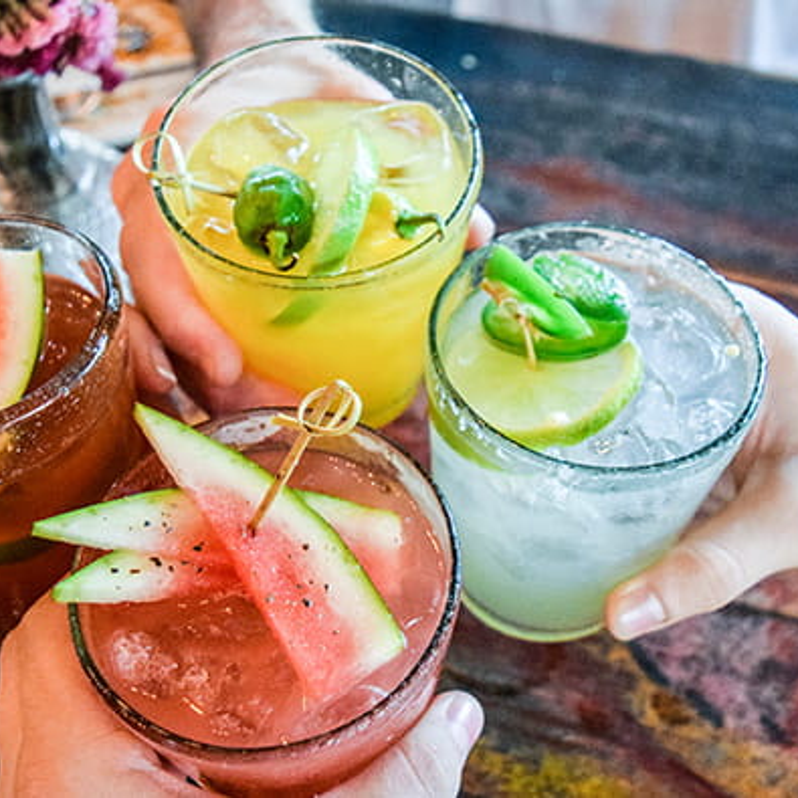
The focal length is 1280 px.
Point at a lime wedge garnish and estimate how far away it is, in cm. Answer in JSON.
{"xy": [542, 388], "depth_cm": 30.9}
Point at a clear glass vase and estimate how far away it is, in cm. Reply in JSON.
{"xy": [29, 166], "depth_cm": 46.2}
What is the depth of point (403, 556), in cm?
27.8
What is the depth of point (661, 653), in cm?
35.7
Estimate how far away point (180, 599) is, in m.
0.28
